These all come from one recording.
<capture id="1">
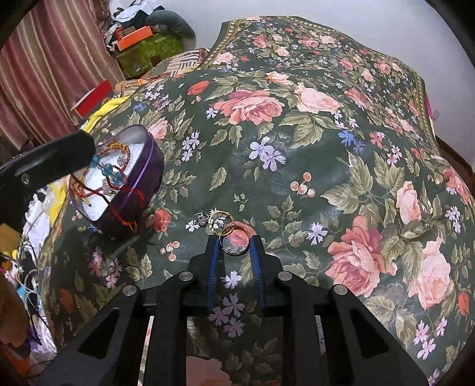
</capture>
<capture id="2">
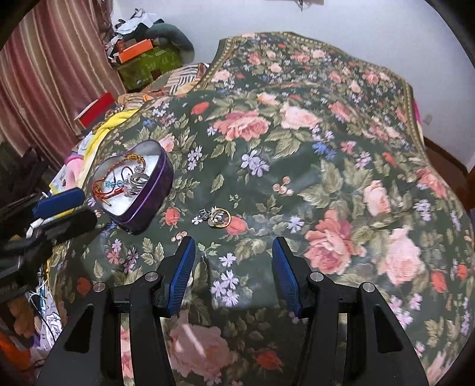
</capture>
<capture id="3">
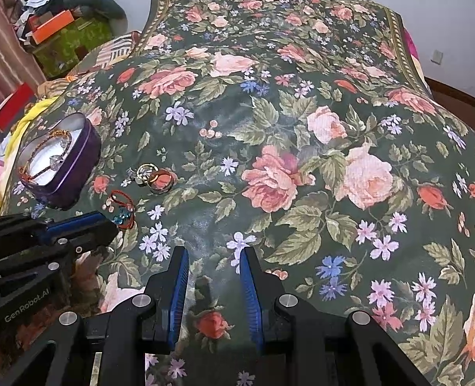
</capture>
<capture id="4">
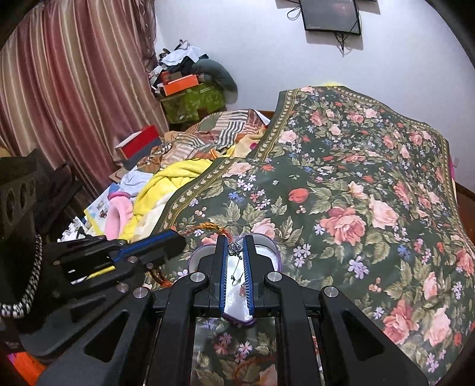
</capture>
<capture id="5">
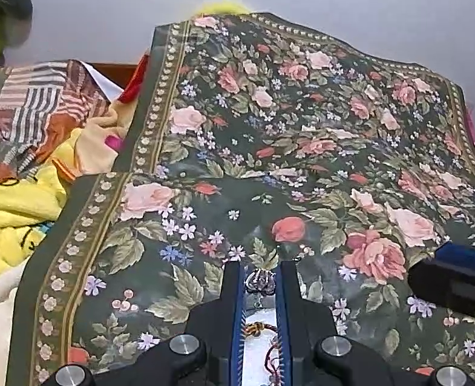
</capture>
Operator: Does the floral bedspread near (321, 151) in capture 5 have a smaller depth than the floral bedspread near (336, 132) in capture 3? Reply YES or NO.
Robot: NO
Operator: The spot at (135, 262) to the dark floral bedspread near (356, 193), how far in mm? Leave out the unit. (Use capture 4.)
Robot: 267
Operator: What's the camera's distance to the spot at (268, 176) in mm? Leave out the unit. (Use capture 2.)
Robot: 162
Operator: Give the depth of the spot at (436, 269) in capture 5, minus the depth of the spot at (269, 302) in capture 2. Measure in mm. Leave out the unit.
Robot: 23
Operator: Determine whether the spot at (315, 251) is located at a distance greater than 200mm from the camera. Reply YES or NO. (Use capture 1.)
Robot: NO
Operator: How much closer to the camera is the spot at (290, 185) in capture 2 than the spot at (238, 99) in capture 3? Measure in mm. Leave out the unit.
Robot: 42
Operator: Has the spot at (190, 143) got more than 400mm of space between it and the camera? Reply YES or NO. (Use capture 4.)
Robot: YES
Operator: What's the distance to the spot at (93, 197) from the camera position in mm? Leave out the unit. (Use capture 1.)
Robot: 124
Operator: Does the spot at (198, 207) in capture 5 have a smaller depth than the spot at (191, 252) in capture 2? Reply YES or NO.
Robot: NO
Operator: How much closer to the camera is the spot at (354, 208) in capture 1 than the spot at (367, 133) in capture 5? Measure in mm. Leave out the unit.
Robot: 476
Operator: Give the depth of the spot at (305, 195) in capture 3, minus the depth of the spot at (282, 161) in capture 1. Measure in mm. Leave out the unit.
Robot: 32
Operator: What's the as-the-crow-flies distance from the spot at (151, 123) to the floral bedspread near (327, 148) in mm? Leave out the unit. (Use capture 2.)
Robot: 246
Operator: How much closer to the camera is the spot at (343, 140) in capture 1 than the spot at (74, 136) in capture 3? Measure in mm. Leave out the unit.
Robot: 81
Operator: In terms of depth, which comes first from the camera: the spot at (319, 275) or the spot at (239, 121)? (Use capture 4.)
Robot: spot at (319, 275)
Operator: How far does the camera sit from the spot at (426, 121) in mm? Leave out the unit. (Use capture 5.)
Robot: 704
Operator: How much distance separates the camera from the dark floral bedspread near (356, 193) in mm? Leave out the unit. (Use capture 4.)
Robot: 214
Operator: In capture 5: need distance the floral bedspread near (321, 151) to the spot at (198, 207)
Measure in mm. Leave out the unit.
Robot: 235
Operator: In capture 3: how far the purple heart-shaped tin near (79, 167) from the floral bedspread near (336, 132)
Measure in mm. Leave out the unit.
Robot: 219
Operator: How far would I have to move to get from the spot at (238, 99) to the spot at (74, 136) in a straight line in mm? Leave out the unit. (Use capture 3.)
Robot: 163
